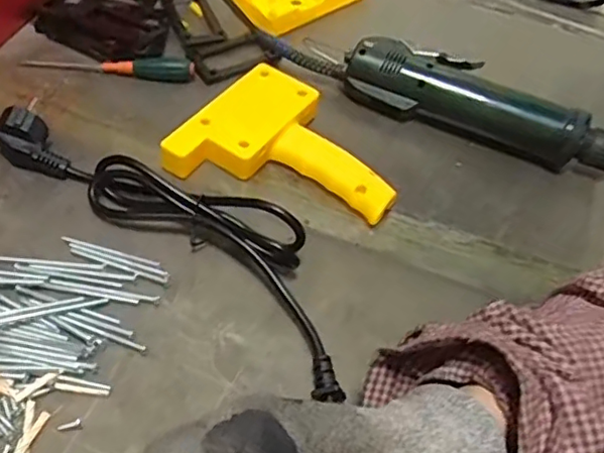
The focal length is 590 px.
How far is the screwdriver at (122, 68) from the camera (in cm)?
49.6
